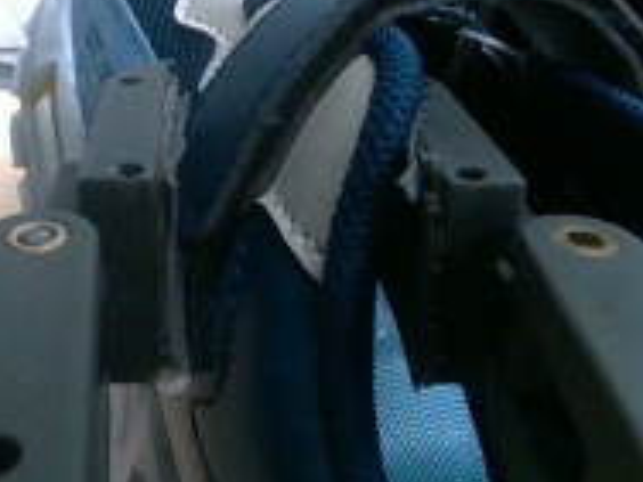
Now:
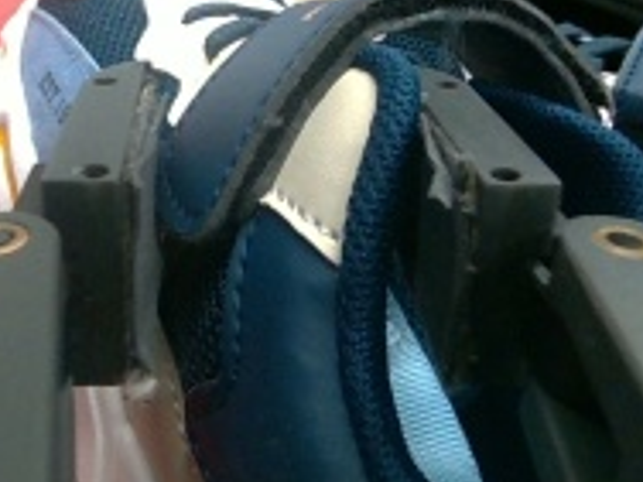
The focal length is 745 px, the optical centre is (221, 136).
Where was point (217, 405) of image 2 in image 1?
moved
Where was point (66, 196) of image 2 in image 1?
on the gripper
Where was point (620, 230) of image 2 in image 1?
on the gripper
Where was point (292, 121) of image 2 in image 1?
moved
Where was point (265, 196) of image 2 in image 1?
moved
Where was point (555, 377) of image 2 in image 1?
on the gripper
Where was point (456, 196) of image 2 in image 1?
on the gripper
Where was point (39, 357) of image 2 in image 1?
on the gripper
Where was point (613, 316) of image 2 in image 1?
on the gripper
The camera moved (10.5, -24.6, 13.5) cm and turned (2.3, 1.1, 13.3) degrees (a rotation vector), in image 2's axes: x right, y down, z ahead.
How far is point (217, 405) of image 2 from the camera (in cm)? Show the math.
Same point in image 1: it moved, so can't triangulate
Depth by eye ≈ 9.1 cm
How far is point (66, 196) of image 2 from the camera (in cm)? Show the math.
Same point in image 1: it moves with the camera, so can't triangulate
Depth by eye ≈ 8.1 cm
